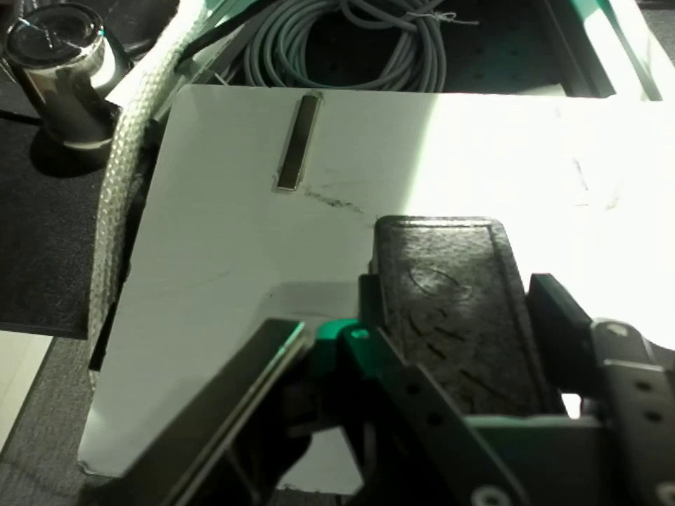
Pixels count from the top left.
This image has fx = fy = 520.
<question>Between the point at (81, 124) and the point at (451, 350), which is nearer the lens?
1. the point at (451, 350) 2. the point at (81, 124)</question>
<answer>1</answer>
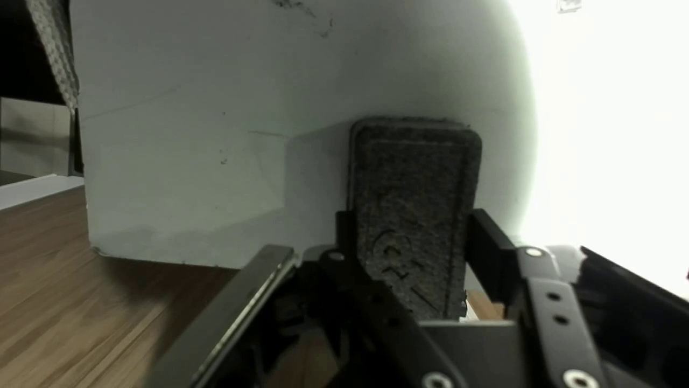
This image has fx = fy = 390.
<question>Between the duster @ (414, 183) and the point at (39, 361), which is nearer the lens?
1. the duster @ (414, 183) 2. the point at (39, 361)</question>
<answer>1</answer>
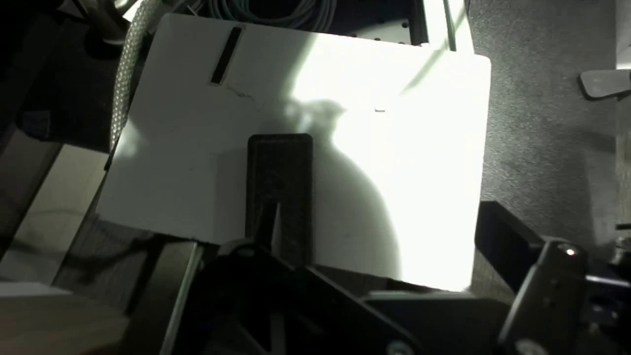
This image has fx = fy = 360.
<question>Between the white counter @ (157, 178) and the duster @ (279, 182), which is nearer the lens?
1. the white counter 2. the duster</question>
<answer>2</answer>
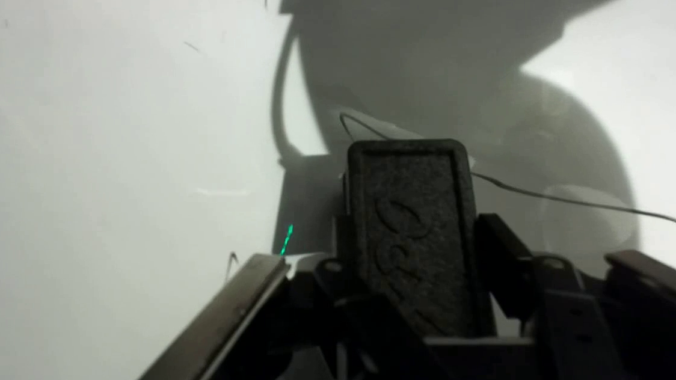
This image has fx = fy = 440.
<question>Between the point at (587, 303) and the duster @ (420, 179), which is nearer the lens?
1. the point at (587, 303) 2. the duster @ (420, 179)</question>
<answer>1</answer>
